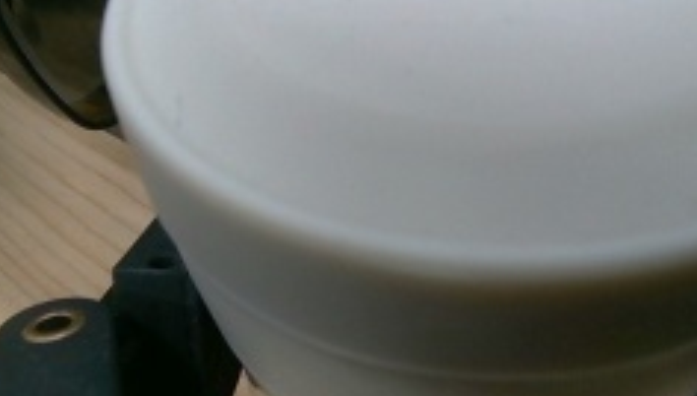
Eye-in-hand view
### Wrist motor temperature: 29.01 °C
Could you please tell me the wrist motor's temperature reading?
The wrist motor's temperature reads 29.01 °C.

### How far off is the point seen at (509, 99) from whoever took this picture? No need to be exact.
5cm

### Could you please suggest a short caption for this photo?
Close-up from a robot's wrist camera

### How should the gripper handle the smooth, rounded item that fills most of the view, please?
Grip it gently and evenly around its sides so that it doesn't slip or tip over.

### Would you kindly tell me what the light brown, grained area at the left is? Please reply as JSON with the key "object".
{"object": "wooden surface"}

